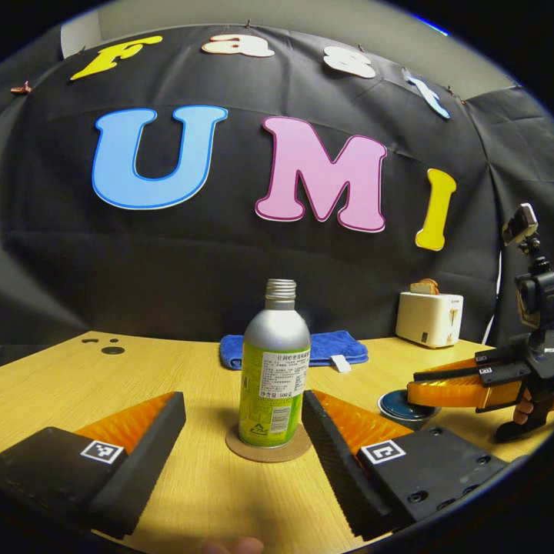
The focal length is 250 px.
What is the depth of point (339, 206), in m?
0.581
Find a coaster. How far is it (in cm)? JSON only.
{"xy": [291, 451], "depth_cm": 20.2}
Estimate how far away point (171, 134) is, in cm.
51.8
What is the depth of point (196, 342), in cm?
58.4
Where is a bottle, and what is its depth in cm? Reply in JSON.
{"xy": [277, 333], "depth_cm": 21.1}
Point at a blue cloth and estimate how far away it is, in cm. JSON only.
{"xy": [335, 343], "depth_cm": 54.5}
